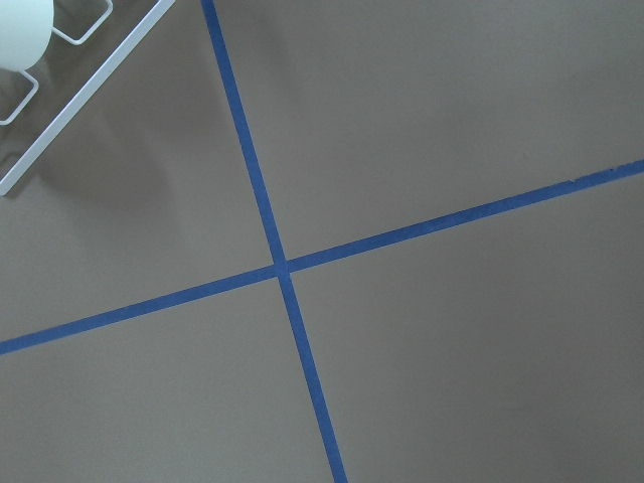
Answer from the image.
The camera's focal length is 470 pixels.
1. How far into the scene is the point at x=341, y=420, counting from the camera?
about 36.4 cm
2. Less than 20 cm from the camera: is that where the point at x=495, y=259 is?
no
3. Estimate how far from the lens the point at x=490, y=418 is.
about 35.9 cm
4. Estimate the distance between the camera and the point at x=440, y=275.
about 36.2 cm
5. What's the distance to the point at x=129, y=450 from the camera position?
about 37.3 cm
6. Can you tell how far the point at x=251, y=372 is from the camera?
about 36.9 cm
